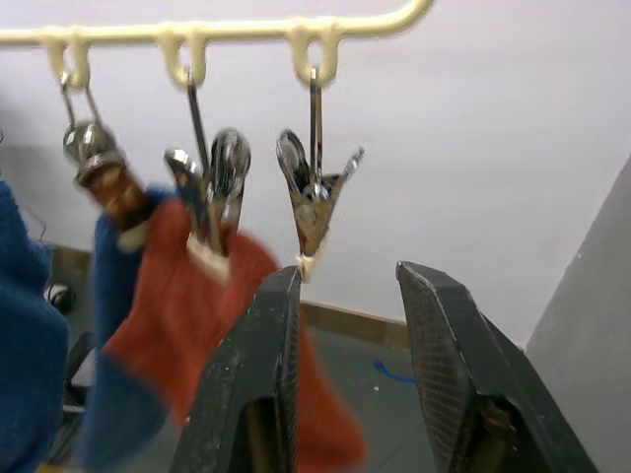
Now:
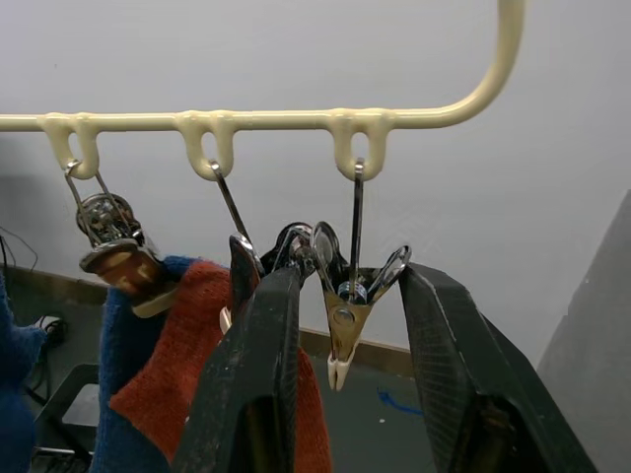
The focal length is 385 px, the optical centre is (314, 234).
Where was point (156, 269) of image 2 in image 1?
moved
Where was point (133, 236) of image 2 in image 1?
moved
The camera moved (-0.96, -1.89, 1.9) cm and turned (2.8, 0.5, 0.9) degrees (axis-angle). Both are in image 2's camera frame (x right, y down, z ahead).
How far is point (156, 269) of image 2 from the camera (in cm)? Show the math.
In image 1: it moved, so can't triangulate
Depth ~ 13.5 cm
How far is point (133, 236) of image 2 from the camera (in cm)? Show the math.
In image 1: it moved, so can't triangulate
Depth ~ 13.0 cm
